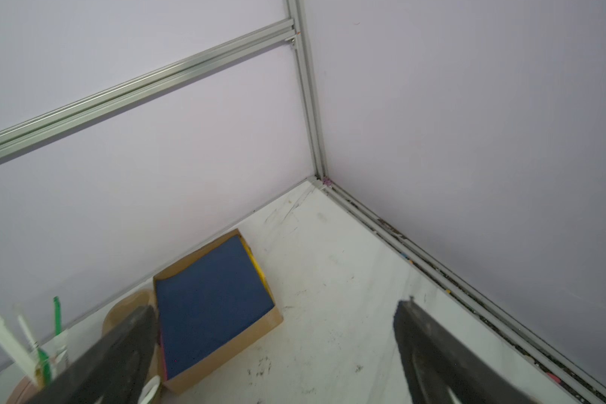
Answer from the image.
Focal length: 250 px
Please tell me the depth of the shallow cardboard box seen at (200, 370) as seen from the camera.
16.3 in
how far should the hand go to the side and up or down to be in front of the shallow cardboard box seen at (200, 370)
left: 4.5 in, down: 14.7 in
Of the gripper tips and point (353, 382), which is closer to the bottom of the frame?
point (353, 382)
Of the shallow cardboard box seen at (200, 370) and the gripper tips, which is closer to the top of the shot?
the gripper tips
